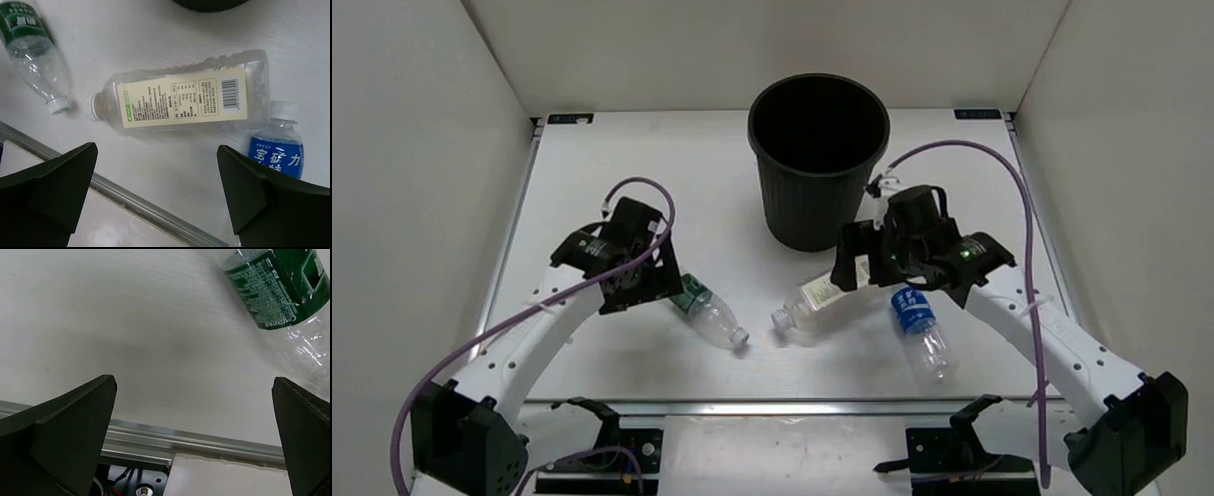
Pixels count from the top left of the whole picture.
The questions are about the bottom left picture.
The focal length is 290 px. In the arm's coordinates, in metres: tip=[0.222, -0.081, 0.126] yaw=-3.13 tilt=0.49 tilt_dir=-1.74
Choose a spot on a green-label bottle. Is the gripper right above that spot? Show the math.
Green-label bottle: at (278, 282)
Where the gripper would land: (185, 317)
Offset right in the picture ≈ 0.059 m
Offset up in the picture ≈ 0.041 m
Picture right, in the arm's axes = (cos(yaw), sin(yaw)) = (cos(-3.13), sin(-3.13)) = (-1.000, -0.012)
Picture up, in the arm's axes = (-sin(yaw), cos(yaw)) = (0.012, -1.000)
Move = offset right × picture right + offset up × picture up = 0.059 × (-1.000, -0.012) + 0.041 × (0.012, -1.000) = (-0.059, -0.042) m
Target = tip + move = (0.222, -0.081) + (-0.059, -0.042) = (0.163, -0.123) m
Length of the move = √((-0.059)² + (-0.042)²) = 0.072 m
Lined up (within 0.02 m)? 0.072 ≥ 0.02, so no
